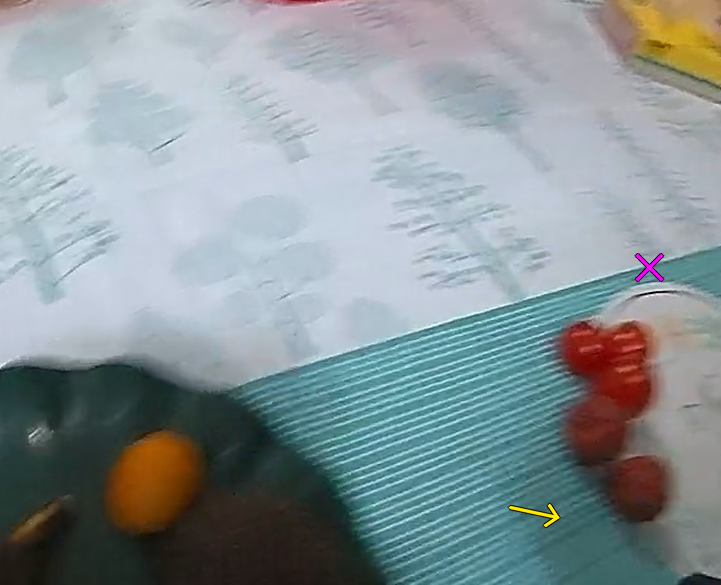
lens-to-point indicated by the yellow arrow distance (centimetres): 28.6
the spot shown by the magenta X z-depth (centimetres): 41.1
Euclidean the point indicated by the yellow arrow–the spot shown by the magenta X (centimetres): 19.8
